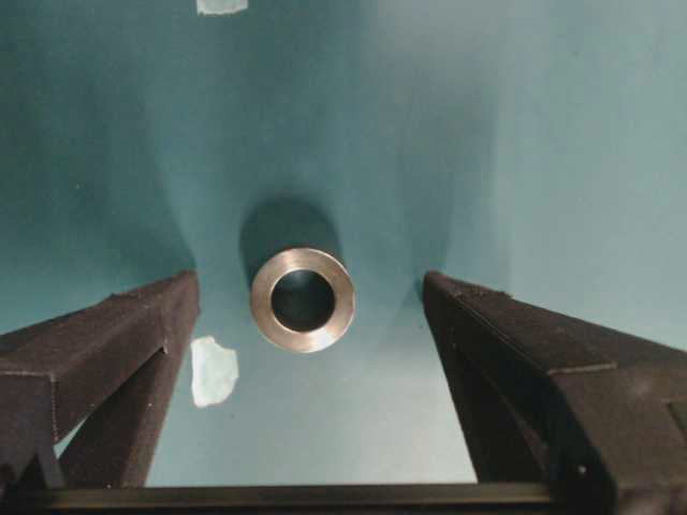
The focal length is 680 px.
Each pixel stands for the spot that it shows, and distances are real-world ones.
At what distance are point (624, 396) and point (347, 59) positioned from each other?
0.320ft

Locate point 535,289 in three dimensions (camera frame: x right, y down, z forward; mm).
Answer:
(48, 9, 162)

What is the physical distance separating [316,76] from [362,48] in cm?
1.2

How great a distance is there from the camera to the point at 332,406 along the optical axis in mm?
164

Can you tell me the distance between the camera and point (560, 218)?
0.160 metres

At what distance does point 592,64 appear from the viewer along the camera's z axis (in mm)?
155

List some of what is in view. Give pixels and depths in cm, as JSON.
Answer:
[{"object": "washer", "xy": [303, 299], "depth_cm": 16.0}]

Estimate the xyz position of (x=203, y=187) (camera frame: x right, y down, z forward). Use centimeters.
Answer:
(-2.9, -1.5, 15.3)

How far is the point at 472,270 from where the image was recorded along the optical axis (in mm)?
160

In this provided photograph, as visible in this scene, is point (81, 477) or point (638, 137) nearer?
point (81, 477)

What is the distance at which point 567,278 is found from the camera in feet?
0.531

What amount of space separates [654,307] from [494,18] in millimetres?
79

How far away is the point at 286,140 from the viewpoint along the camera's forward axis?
0.501ft

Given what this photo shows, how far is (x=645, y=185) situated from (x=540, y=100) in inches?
1.28

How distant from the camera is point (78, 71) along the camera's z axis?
14.9cm

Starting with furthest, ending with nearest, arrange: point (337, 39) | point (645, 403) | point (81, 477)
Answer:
point (337, 39) > point (81, 477) > point (645, 403)

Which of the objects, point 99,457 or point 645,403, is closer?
point 645,403

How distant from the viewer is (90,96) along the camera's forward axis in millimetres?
149
